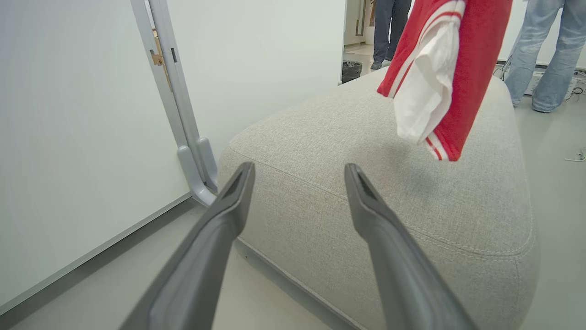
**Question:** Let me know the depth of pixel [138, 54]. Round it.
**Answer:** roughly 52cm

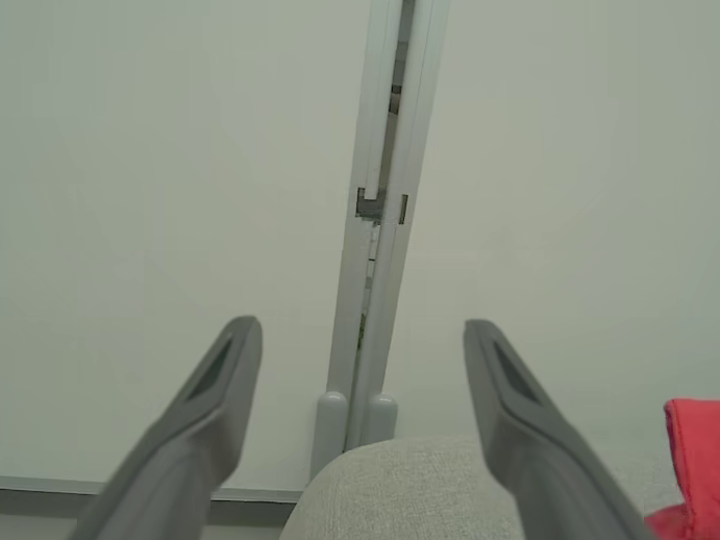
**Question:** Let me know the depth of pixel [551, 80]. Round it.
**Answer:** roughly 60cm

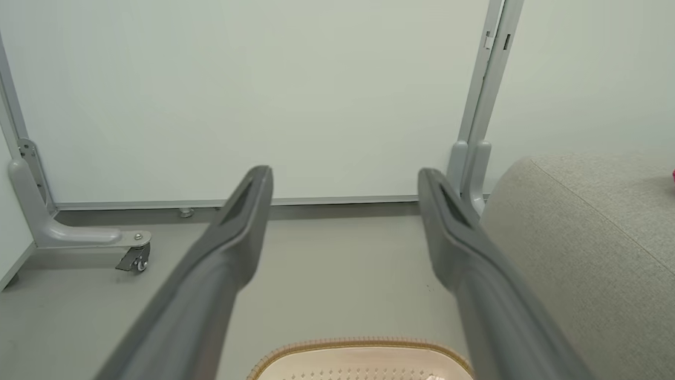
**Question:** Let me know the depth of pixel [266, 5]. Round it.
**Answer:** roughly 67cm

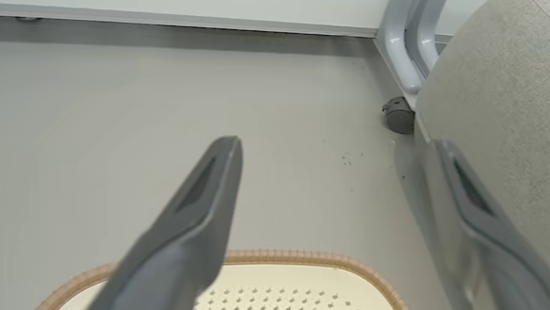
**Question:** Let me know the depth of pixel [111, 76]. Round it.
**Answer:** roughly 73cm

